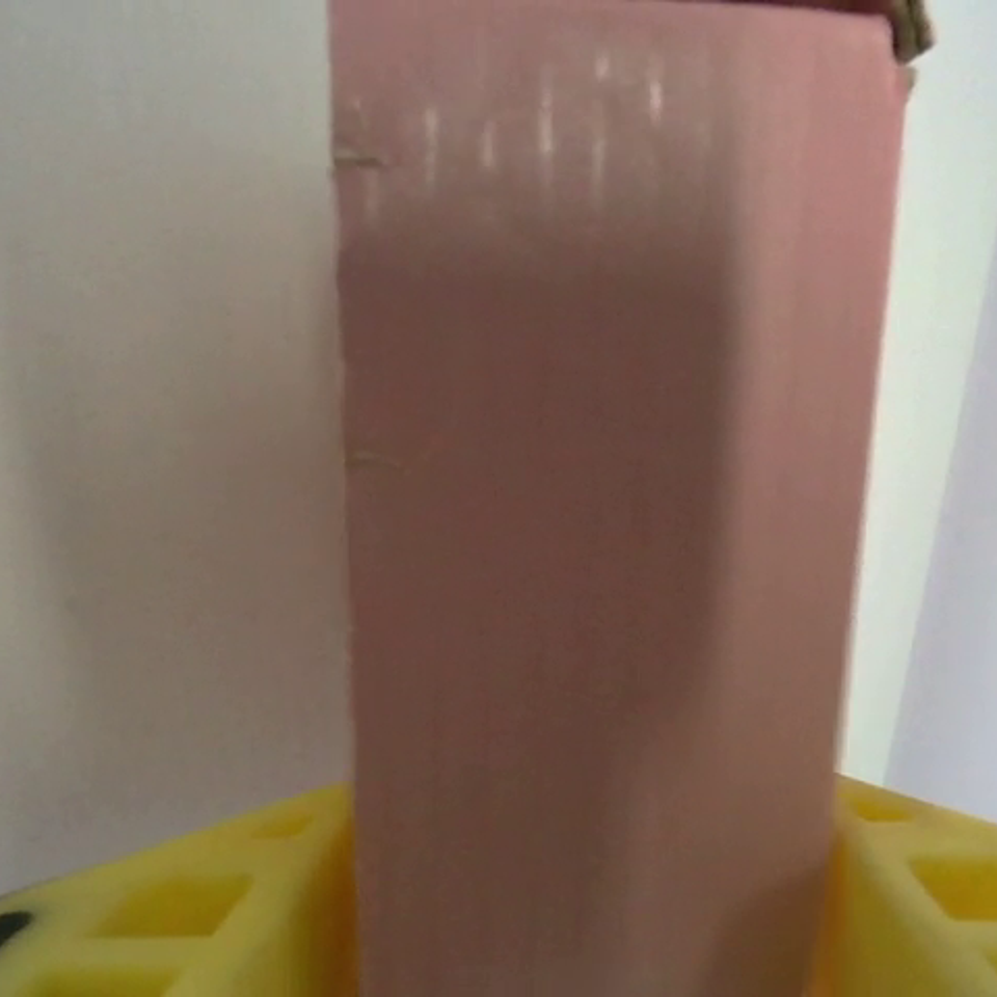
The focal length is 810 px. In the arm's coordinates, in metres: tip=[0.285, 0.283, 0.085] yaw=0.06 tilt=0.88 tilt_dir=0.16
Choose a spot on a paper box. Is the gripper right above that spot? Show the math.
Paper box: at (599, 416)
Where the gripper would land: (236, 606)
Gap right in the picture ≈ -0.012 m, after correcting for the viewing angle (in raw pixels, the point is right of the landing spot)
Gap up in the picture ≈ 0.052 m
Picture right, in the arm's axes = (cos(yaw), sin(yaw)) = (cos(0.06), sin(0.06)) = (0.998, 0.060)
Picture up, in the arm's axes = (-sin(yaw), cos(yaw)) = (-0.060, 0.998)
Move = gap right × picture right + gap up × picture up = -0.012 × (0.998, 0.060) + 0.052 × (-0.060, 0.998) = (-0.015, 0.051) m
Target = tip + move = (0.285, 0.283) + (-0.015, 0.051) = (0.270, 0.334) m
Distance to move = √((-0.015)² + 0.051²) = 0.053 m
Lined up (within 0.02 m)? 0.053 ≥ 0.02, so no
